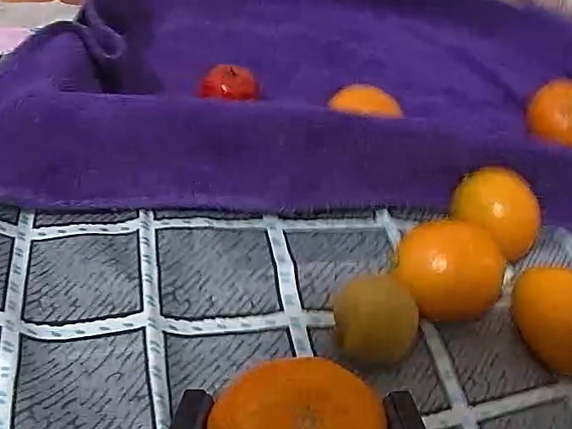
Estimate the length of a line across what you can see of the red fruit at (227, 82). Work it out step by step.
Physical span ≈ 2.3 cm
Endpoints: (200, 82), (257, 82)
Apparent span = 257 − 200 = 57 px
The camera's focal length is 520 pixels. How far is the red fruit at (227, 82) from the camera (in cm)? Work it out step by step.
Depth = focal length × physical span ÷ apparent span = 520 × 2.3 ÷ 57 = 21.0 cm
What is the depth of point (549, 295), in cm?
15.1
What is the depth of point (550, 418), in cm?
14.4
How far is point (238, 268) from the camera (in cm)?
15.9
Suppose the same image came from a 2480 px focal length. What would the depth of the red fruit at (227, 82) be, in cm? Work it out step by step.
Depth = focal length × physical span ÷ apparent span = 2480 × 2.3 ÷ 57 = 100.1 cm
